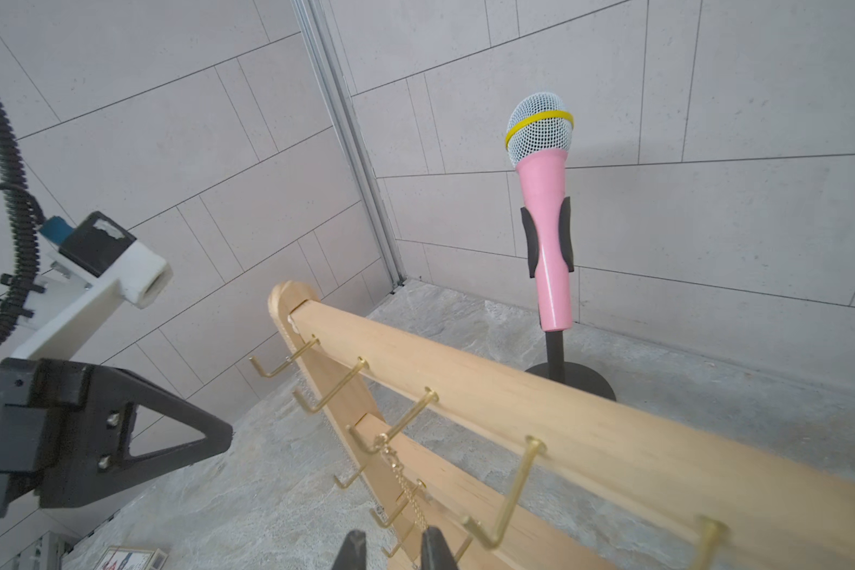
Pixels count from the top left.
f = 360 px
Query: If a horizontal line sweeps down the photo from its top edge, which would it touch first, the hook at pixel (535, 446) or the pink microphone at pixel (539, 123)?
Result: the pink microphone
Query: Would a line sliding down from the top of the photo reach the hook at pixel (535, 446) before the pink microphone at pixel (539, 123)?
Result: no
